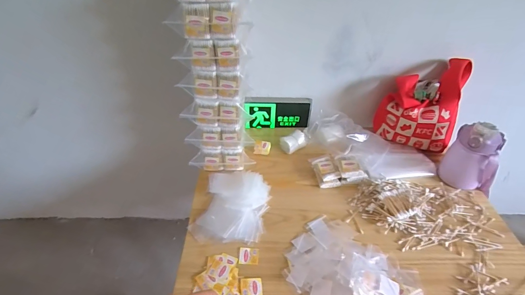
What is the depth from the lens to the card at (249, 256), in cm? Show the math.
Edge pixels: (238, 255), (258, 255)
Actual size across the view ≈ 4.5 cm
Apparent size = 258 - 238 = 20 px
Focal length ≈ 300 px
Distance = focal length * actual size / apparent size = 300 * 4.5 / 20 = 67.5 cm
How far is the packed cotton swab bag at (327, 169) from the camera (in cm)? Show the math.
Edge pixels: (321, 156), (333, 187)
Actual size across the view ≈ 9.6 cm
Apparent size = sqrt((333 - 321)^2 + (187 - 156)^2) = 33 px
Distance = focal length * actual size / apparent size = 300 * 9.6 / 33 = 87.3 cm
